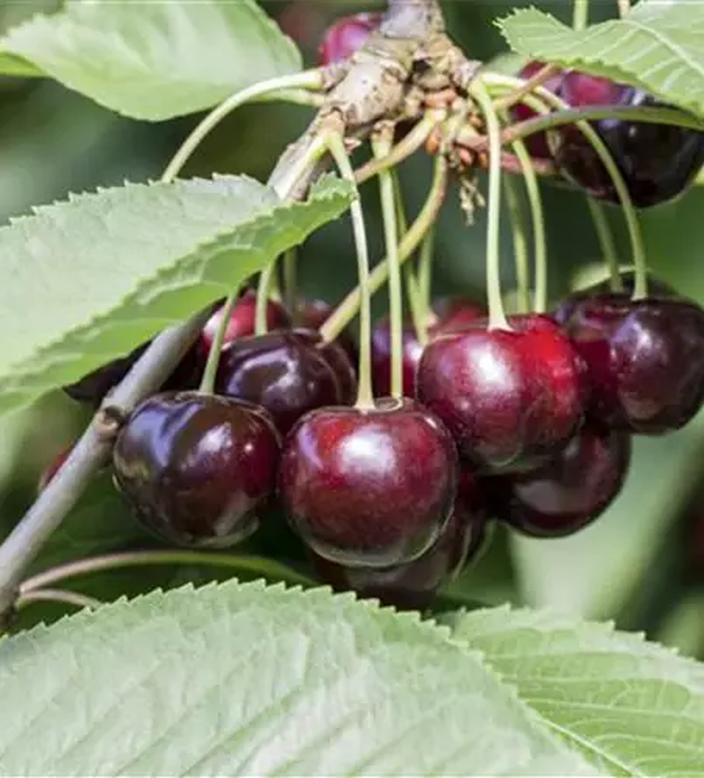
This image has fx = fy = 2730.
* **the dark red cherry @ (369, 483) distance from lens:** 15.1in
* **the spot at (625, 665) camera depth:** 16.5in
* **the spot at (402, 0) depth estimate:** 17.5in
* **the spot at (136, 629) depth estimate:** 14.8in
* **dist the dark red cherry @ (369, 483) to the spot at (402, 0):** 3.8in
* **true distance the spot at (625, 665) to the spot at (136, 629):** 3.3in
